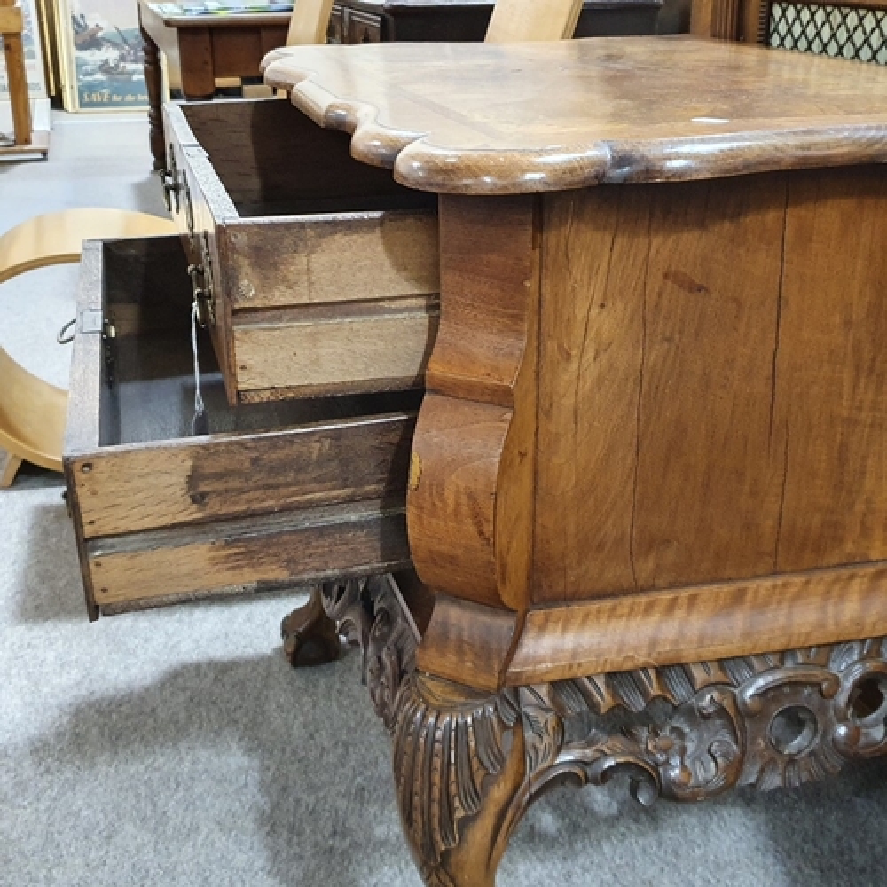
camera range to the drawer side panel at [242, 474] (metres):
1.7
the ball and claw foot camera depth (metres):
2.4
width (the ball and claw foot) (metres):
0.1
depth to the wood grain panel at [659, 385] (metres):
1.6
